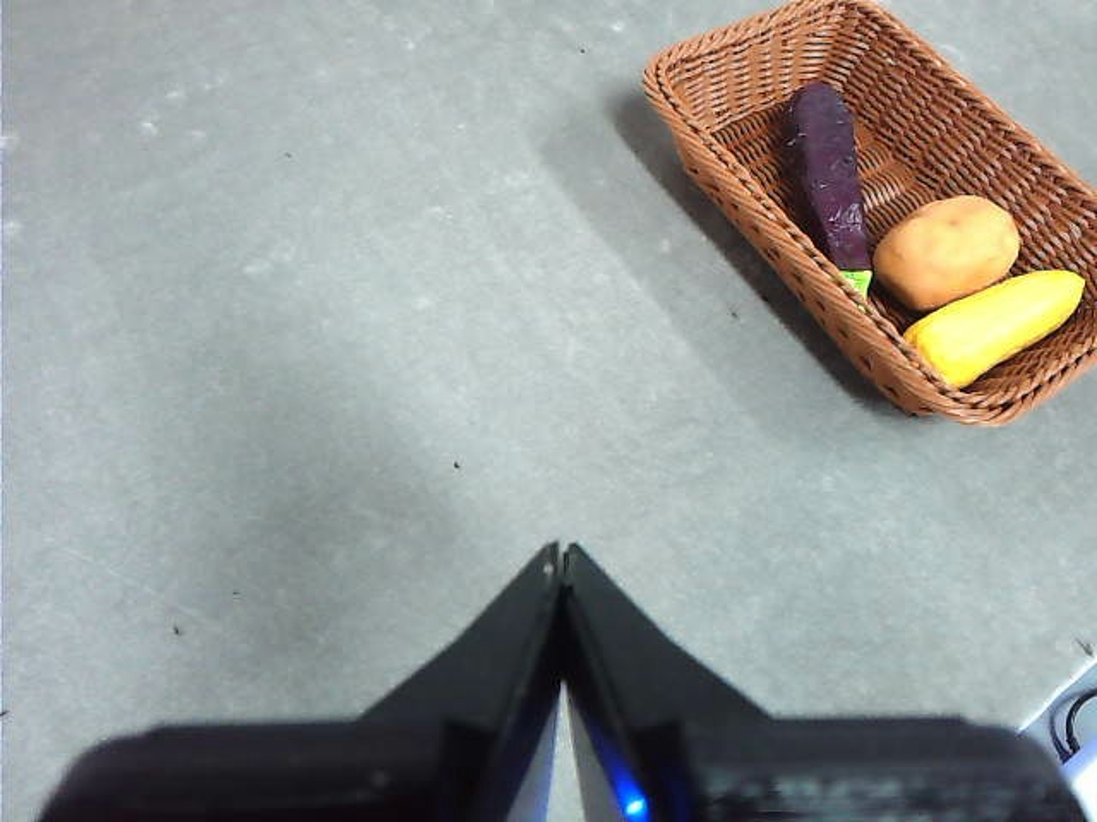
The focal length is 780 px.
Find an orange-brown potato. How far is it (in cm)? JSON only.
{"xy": [945, 249], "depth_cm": 43.8}
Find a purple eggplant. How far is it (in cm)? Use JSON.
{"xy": [828, 165], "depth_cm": 46.8}
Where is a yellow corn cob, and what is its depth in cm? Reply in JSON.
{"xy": [996, 326], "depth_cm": 42.0}
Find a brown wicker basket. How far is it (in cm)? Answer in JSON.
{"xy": [719, 89], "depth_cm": 51.2}
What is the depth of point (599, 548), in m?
0.392
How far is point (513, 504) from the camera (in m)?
0.398
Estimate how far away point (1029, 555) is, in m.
0.414
